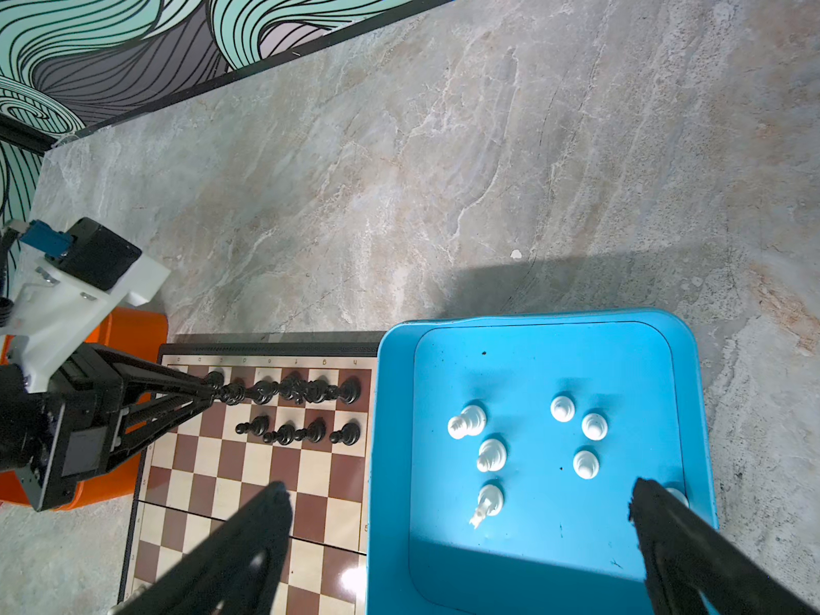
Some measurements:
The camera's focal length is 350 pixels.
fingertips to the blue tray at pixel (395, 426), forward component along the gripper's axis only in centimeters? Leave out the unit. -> 12.2
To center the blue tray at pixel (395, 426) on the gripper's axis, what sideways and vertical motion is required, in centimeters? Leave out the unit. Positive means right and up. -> -4.2, -9.8
